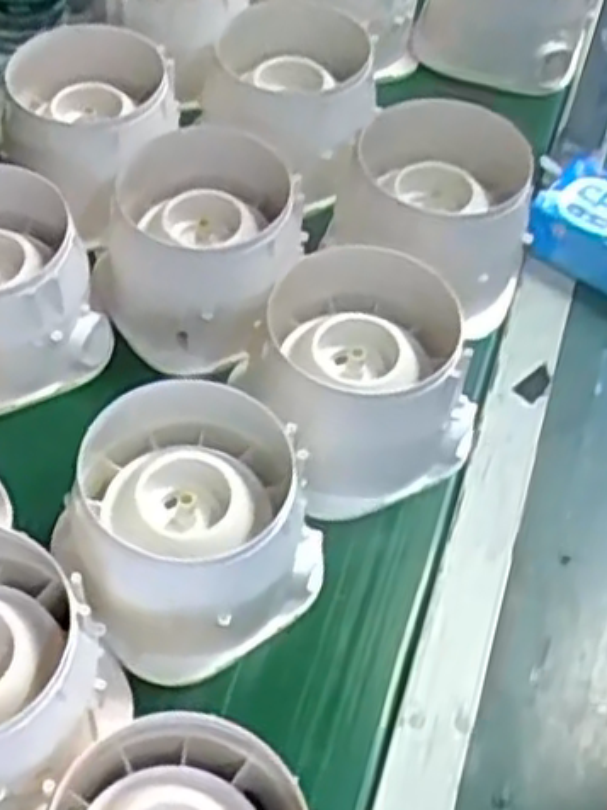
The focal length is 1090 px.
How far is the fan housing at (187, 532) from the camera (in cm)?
60.3
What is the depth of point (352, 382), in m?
0.61
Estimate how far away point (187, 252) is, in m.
0.68
